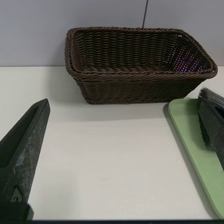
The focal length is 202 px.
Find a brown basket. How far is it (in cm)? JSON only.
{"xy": [139, 61], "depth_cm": 54.1}
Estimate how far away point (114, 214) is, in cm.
28.1
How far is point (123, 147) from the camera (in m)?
0.36
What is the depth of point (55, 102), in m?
0.44
